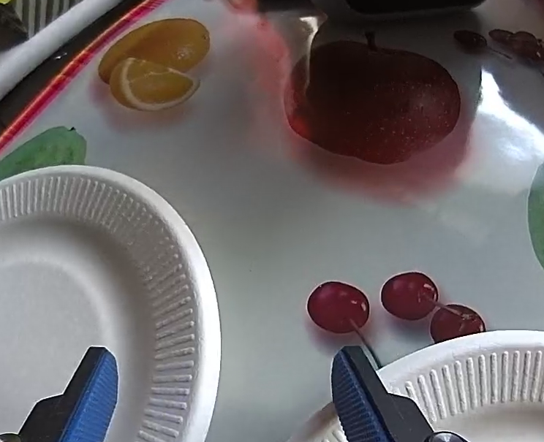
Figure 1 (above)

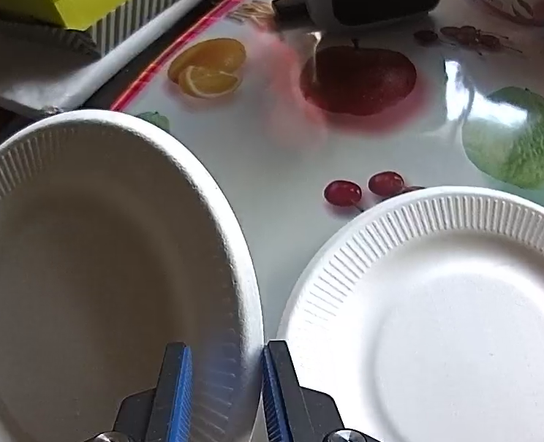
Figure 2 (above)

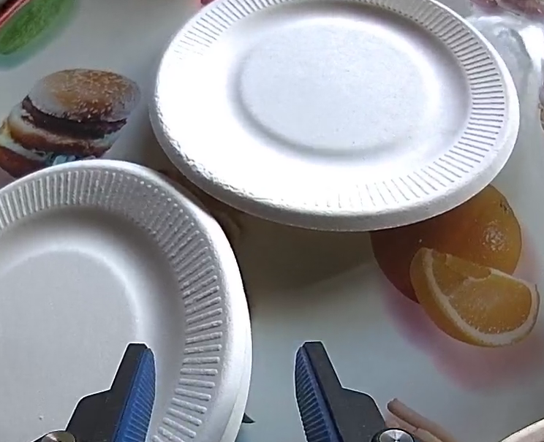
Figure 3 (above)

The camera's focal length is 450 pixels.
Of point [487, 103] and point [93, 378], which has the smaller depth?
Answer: Point [93, 378]
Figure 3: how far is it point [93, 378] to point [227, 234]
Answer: About 80 mm
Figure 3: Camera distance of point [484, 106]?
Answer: About 189 mm
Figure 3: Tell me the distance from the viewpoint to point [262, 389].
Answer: About 153 mm
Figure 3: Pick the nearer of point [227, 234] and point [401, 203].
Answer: Point [401, 203]
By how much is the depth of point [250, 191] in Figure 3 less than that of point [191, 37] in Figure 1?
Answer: 69 mm
